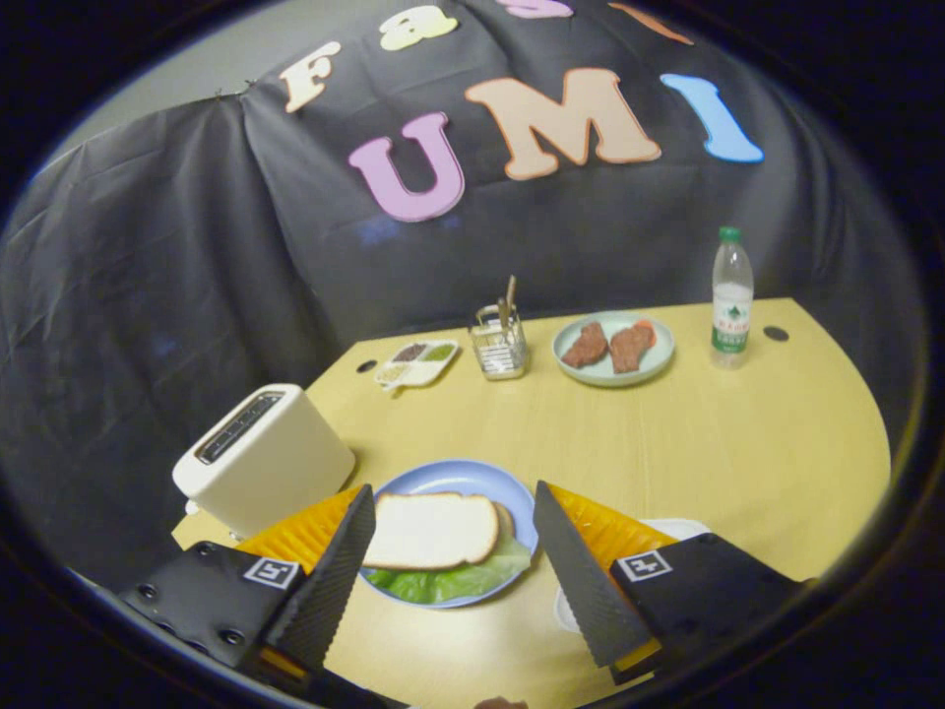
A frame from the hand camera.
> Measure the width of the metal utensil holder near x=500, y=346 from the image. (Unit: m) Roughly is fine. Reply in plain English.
The width of the metal utensil holder near x=500, y=346 is 0.08 m.
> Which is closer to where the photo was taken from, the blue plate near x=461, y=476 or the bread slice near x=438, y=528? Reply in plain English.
Between the blue plate near x=461, y=476 and the bread slice near x=438, y=528, the one more in the foreground is the bread slice.
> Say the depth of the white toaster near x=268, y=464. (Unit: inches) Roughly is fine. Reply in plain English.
The white toaster near x=268, y=464 has a depth from the camera of 12 in.
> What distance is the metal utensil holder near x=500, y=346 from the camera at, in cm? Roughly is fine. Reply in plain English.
Along the camera's viewing axis, the metal utensil holder near x=500, y=346 is 51 cm out.
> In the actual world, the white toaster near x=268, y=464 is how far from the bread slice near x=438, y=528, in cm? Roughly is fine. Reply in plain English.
The segment joining the white toaster near x=268, y=464 and the bread slice near x=438, y=528 has a length of 21 cm.
